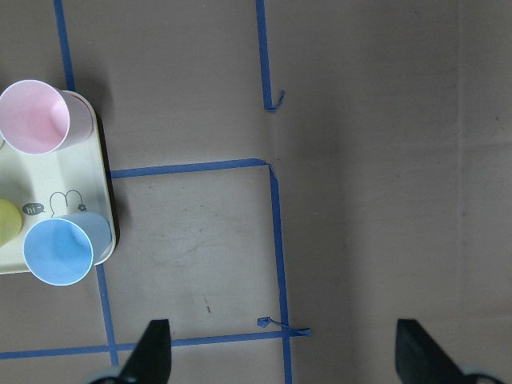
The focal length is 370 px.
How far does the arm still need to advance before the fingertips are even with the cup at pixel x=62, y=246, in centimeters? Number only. 29.6
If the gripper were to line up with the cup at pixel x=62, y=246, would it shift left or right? left
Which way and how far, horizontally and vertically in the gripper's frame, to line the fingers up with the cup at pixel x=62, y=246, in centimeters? 25.8 to the left; 4.2 down
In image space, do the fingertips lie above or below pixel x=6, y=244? below
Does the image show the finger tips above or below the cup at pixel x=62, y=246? below
